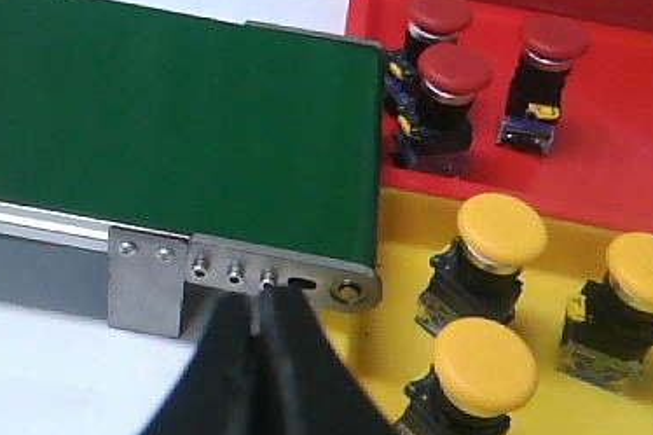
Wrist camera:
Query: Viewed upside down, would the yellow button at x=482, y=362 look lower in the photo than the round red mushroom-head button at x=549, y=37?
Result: No
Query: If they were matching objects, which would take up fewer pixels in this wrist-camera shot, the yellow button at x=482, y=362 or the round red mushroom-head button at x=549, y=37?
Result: The round red mushroom-head button
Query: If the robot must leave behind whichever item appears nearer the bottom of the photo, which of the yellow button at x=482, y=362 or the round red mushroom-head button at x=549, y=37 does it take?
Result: The round red mushroom-head button
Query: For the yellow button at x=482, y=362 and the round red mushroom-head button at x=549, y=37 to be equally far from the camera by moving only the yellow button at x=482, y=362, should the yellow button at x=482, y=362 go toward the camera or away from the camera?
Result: Away from the camera
